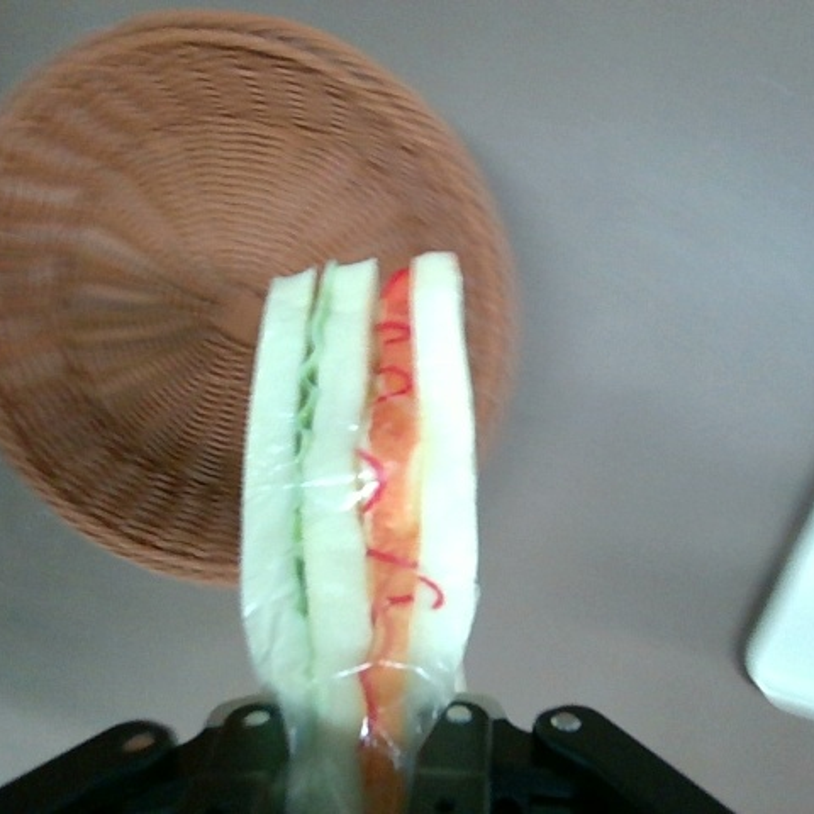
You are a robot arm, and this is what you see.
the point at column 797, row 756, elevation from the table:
0 cm
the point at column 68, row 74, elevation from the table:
5 cm
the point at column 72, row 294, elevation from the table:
2 cm
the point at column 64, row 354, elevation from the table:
2 cm
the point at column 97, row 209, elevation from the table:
2 cm
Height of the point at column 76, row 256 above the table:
2 cm
